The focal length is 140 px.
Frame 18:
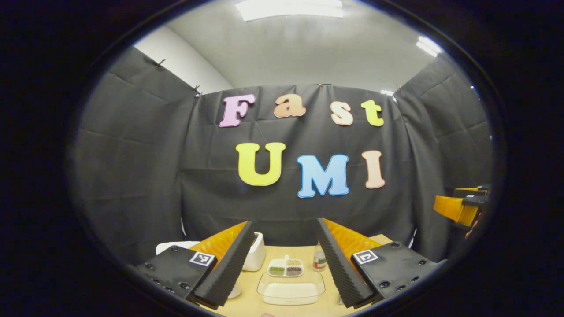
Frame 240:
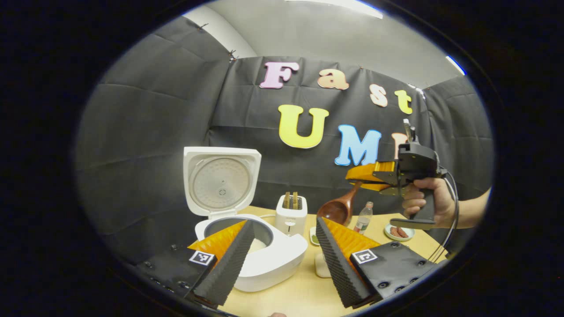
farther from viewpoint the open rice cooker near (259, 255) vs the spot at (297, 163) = the spot at (297, 163)
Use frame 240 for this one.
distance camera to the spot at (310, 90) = 37.6 inches
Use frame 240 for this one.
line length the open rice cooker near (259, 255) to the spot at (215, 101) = 47.8 inches
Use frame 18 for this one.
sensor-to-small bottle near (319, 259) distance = 15.9 inches
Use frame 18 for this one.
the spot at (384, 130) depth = 36.4 inches
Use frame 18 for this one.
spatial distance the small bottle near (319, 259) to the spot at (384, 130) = 44.5 inches
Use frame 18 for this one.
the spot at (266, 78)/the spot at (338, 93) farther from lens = the spot at (266, 78)
